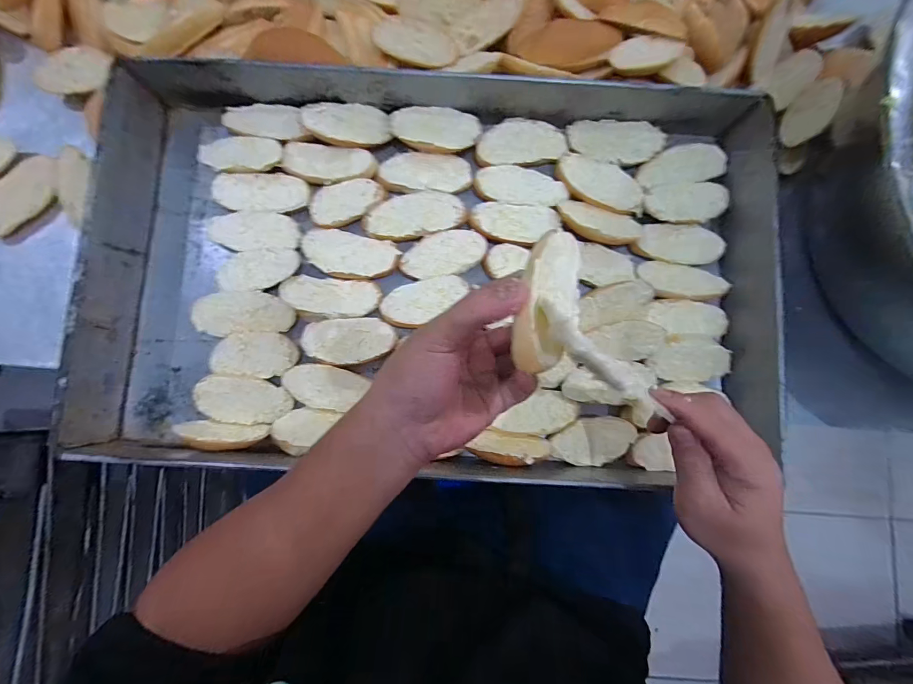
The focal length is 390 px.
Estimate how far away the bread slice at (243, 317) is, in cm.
37.3
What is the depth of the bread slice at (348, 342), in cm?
38.1
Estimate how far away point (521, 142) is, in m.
0.400
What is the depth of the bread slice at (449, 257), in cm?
38.8
